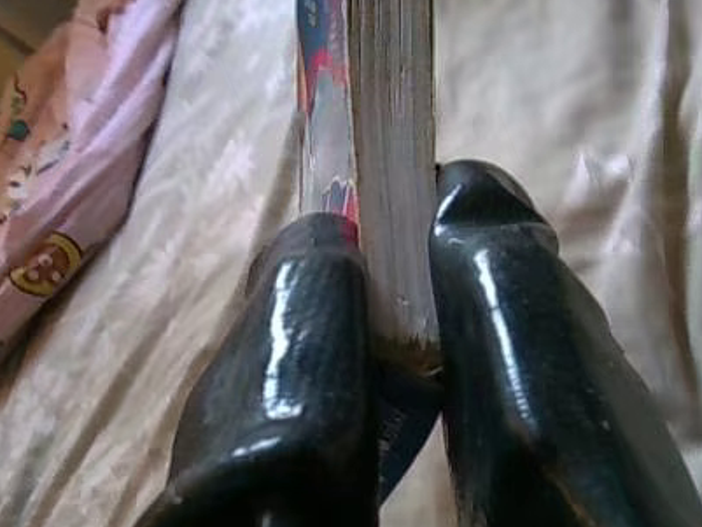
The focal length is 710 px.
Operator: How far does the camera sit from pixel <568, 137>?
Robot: 355 mm
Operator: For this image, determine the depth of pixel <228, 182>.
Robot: 643 mm
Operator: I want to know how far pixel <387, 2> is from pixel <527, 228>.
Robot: 33 mm
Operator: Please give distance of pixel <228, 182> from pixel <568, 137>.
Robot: 364 mm
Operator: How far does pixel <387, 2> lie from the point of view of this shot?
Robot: 85 mm
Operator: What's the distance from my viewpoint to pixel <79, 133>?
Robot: 857 mm
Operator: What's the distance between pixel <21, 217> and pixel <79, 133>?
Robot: 134 mm
